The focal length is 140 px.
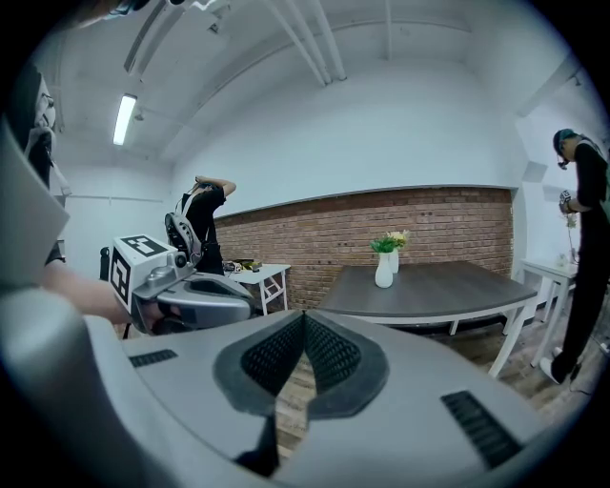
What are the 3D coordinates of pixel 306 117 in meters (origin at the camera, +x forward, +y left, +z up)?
(1.279, -0.018, 1.326)

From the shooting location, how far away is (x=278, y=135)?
1422 mm

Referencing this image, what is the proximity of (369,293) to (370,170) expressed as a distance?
0.987m

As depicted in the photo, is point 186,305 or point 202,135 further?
point 202,135

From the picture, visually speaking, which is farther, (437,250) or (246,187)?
(246,187)

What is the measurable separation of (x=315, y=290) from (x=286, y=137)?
1.709 metres

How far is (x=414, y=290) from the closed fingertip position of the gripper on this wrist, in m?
0.863

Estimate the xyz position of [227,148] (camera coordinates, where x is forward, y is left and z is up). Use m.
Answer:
(1.757, 1.140, 1.356)

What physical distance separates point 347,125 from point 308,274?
5.130 ft

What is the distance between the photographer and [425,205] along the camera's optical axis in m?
1.042

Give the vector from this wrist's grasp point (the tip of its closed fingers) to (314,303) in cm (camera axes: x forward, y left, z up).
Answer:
(141.3, -11.1, -65.4)

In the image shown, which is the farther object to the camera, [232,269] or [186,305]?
[232,269]

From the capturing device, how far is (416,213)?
1.084 meters

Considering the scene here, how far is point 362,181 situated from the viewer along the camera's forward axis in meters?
1.132

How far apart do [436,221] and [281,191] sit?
1515 millimetres

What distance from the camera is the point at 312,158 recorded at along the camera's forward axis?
129.4 centimetres

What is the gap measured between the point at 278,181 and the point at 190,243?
1.027 meters

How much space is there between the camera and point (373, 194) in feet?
4.007

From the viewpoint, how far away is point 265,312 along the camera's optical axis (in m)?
1.182

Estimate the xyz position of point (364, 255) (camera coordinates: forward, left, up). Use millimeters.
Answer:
(1288, -562, -149)

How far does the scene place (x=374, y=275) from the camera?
0.984m

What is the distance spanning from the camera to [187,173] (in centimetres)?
226.9

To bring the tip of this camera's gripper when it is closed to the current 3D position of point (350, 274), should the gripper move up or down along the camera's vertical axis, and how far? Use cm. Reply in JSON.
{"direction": "down", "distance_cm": 21.8}

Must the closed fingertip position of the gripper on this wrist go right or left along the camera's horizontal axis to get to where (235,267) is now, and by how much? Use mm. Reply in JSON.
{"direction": "left", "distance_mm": 659}

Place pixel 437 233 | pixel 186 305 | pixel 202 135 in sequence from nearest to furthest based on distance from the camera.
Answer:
1. pixel 186 305
2. pixel 437 233
3. pixel 202 135

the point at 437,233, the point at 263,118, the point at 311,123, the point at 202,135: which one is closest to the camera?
the point at 437,233

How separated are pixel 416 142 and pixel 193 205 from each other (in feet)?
6.300
